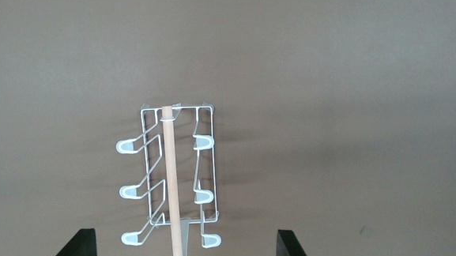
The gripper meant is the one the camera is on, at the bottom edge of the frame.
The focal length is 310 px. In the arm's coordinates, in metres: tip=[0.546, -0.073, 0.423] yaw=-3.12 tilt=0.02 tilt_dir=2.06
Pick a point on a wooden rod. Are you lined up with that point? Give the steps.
Wooden rod: at (168, 134)
Where the gripper would land: (198, 140)
Error right in the picture: about -0.035 m
Error up in the picture: about 0.032 m
Picture right, in the arm's axes = (cos(yaw), sin(yaw)) = (cos(-3.12), sin(-3.12)) = (-1.000, -0.022)
Picture up, in the arm's axes = (-sin(yaw), cos(yaw)) = (0.022, -1.000)
Move = error right * picture right + error up * picture up = -0.035 * (-1.000, -0.022) + 0.032 * (0.022, -1.000) = (0.036, -0.031) m
Goal = tip + move = (0.546, -0.073) + (0.036, -0.031) = (0.582, -0.104) m
Distance to move = sqrt(0.036^2 + (-0.031)^2) = 0.048 m
Lined up (within 0.02 m)? 0.048 >= 0.02, so no
